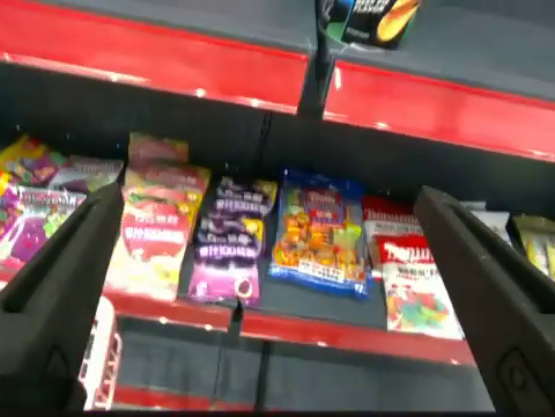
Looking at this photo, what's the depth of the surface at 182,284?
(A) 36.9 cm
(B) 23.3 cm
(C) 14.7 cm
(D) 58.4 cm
(D) 58.4 cm
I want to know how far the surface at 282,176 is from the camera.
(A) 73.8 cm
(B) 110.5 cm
(A) 73.8 cm
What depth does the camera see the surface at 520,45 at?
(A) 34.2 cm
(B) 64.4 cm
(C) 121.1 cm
(A) 34.2 cm
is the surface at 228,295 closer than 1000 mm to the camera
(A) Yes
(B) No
(A) Yes
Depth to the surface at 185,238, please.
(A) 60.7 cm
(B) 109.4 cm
(A) 60.7 cm
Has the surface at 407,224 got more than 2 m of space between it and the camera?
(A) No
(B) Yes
(A) No
